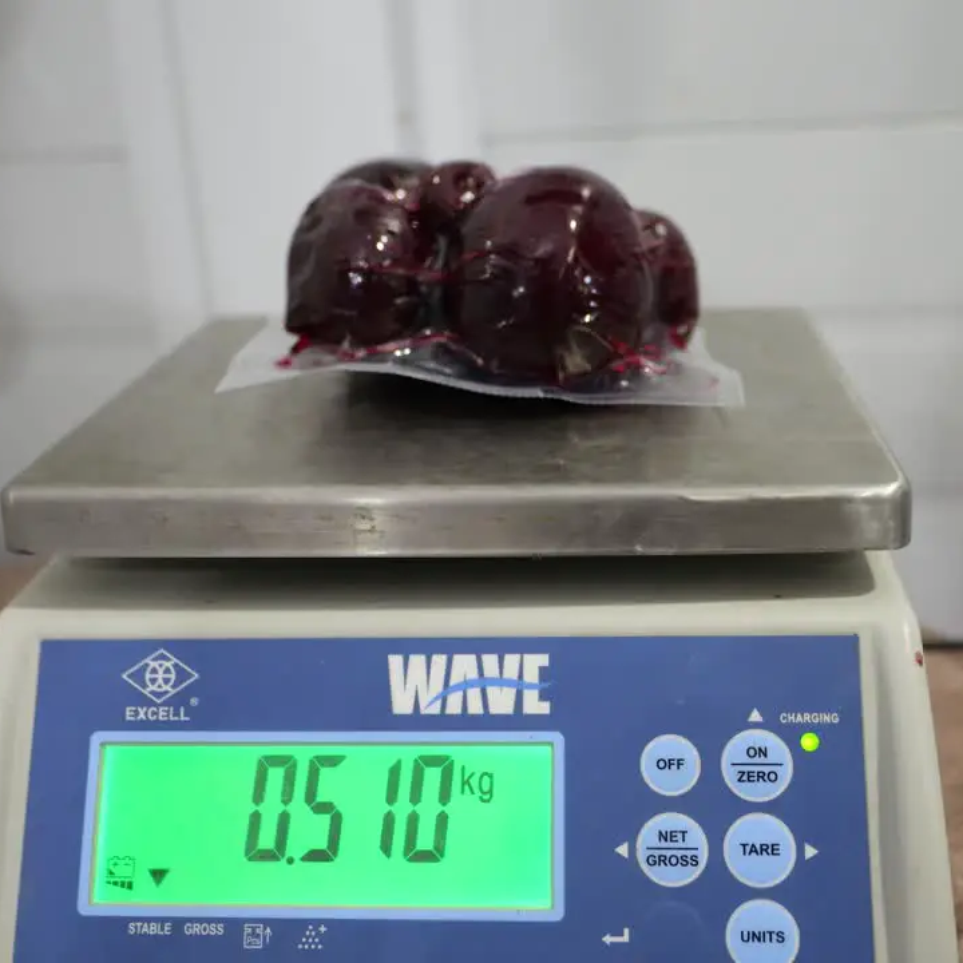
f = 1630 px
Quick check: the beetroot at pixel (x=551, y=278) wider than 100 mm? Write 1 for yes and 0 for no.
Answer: 0
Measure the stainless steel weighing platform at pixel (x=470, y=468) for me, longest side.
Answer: 232 mm.
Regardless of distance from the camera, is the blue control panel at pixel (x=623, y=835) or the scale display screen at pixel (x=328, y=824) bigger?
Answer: The blue control panel.
